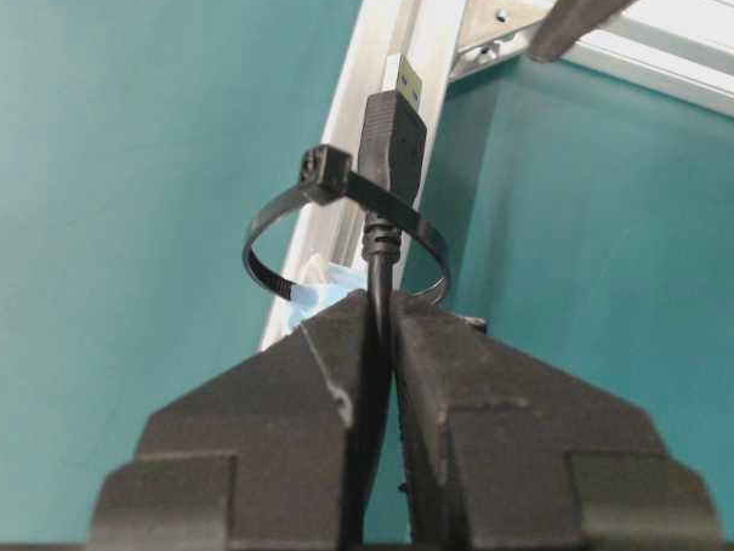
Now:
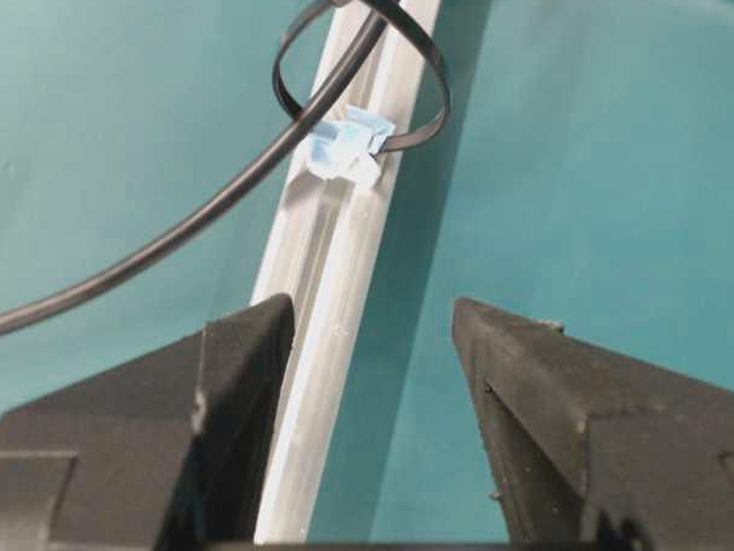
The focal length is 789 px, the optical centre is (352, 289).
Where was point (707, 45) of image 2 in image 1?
[722, 175]
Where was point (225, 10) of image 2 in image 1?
[196, 143]
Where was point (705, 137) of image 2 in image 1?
[725, 278]
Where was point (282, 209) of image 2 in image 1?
hidden
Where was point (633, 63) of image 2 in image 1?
[644, 197]
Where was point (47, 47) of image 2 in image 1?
out of view
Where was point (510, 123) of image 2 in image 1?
[511, 265]
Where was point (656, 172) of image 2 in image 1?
[675, 319]
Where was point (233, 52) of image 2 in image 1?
[204, 190]
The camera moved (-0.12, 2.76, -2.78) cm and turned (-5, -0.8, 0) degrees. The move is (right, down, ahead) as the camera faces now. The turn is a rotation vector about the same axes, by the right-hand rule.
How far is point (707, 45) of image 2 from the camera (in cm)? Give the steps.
Match in image 1: (722, 175)
Lens distortion: small
Without the rotation = (722, 175) rotated by (5, 0.8, 0) degrees = (742, 103)
Disparity in y = 103 − 45 = 58 px
Pixels from centre = 103 − 289 = -186 px
Depth = (focal length × move down − pixels from centre × move ahead) / disparity = (789 × 2.76 − (-186) × (-2.78)) / 58 = (2177.64 − 517.08) / 58 = 1660.56 / 58 = 28.6 cm
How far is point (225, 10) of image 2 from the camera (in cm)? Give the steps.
Match in image 1: (196, 143)
Lens distortion: small
Without the rotation = (196, 143) rotated by (5, 0.8, 0) degrees = (204, 71)
Disparity in y = 71 − 10 = 61 px
Pixels from centre = 71 − 289 = -218 px
Depth = (focal length × move down − pixels from centre × move ahead) / disparity = (789 × 2.76 − (-218) × (-2.78)) / 61 = (2177.64 − 606.04) / 61 = 1571.6 / 61 = 25.8 cm
